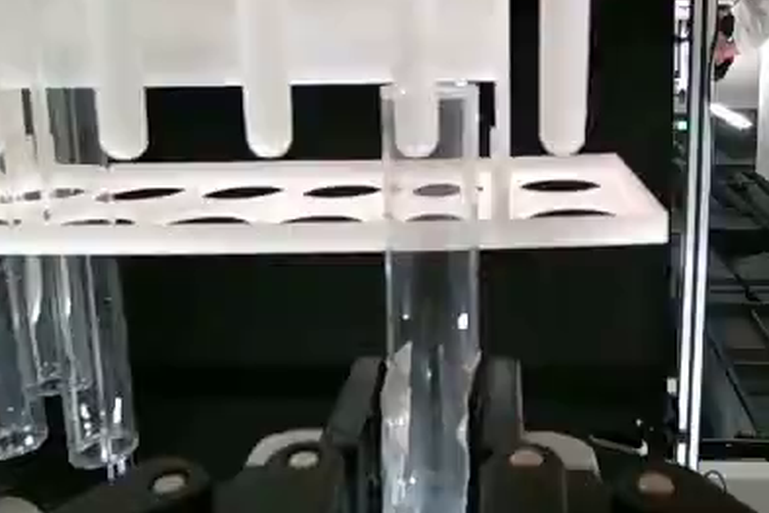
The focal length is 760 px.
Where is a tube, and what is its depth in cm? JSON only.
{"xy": [429, 190], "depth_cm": 14.2}
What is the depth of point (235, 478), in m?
0.104
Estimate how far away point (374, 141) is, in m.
1.424
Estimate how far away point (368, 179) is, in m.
0.226
